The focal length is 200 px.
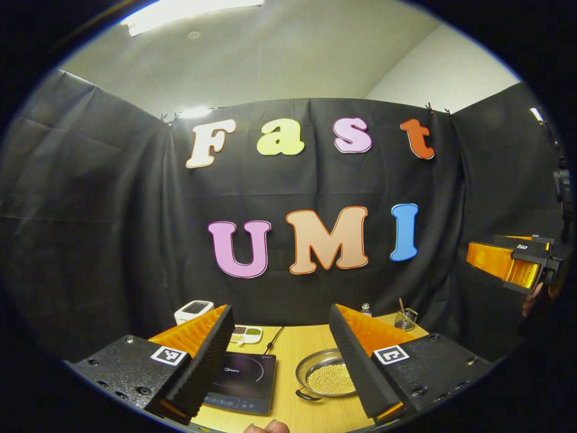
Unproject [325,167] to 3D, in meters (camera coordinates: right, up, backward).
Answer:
(0.157, 0.231, -0.786)

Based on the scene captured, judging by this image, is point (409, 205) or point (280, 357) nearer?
point (280, 357)

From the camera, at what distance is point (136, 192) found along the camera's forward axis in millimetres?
757

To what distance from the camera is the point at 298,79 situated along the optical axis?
1.51 meters

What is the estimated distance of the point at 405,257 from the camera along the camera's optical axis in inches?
29.55

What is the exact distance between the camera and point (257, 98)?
65.57 inches

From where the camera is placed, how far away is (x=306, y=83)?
157.7 cm

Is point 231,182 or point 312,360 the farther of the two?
point 231,182

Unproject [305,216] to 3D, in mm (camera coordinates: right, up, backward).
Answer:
(67, 1, -762)

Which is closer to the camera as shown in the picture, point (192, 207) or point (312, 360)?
point (312, 360)

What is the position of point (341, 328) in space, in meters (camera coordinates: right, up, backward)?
(0.037, -0.086, -0.110)

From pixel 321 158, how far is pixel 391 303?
819 mm

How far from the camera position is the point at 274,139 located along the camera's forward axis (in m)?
0.82

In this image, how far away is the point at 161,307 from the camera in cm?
77.3

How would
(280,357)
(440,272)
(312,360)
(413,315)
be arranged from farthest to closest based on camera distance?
(440,272)
(413,315)
(280,357)
(312,360)

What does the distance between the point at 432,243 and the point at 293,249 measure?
2.185ft

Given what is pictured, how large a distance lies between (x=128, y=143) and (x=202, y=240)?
0.71m

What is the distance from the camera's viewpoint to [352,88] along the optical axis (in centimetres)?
162.1

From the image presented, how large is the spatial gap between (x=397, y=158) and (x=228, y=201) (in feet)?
2.60

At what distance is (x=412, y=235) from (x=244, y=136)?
934 millimetres

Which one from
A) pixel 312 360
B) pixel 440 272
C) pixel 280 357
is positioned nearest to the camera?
pixel 312 360

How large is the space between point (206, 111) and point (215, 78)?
2.980 ft

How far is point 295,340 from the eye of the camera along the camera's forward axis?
66.5 centimetres
